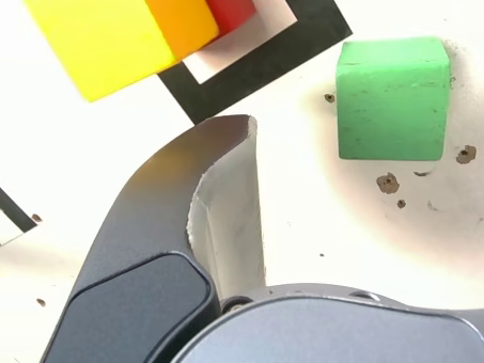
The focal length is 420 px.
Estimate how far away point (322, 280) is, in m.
0.266
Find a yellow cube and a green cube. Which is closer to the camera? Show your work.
Yellow cube: at (122, 13), depth ≈ 12.3 cm
Green cube: at (392, 82), depth ≈ 15.3 cm
Comparison: 12.3 < 15.3
Answer: yellow cube
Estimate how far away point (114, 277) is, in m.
0.072
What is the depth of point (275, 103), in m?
0.214
